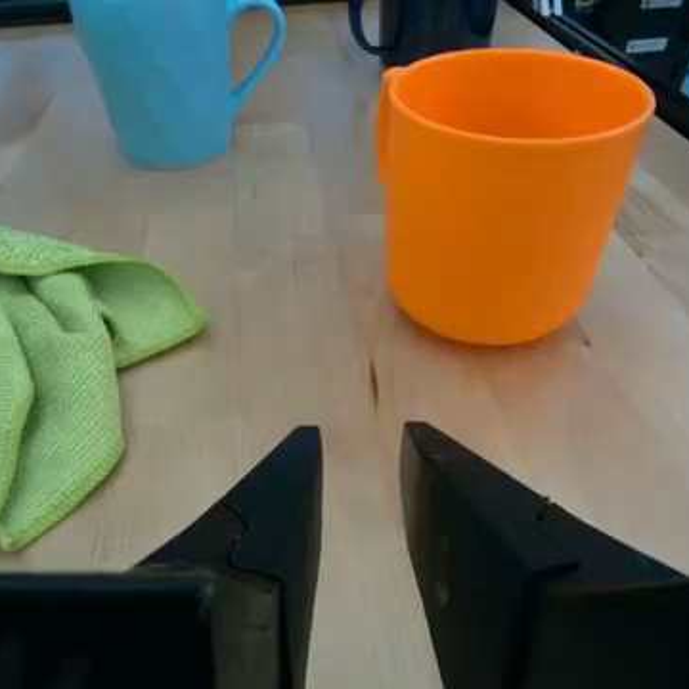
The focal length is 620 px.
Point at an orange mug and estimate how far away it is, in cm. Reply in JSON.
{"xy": [510, 125], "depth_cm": 24.7}
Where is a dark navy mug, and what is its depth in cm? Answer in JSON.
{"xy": [429, 27], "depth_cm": 45.8}
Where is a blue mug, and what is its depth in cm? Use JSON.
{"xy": [154, 41], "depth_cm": 32.3}
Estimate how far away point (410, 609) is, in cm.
17.0
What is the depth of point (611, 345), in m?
0.245
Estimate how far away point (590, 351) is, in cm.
24.3
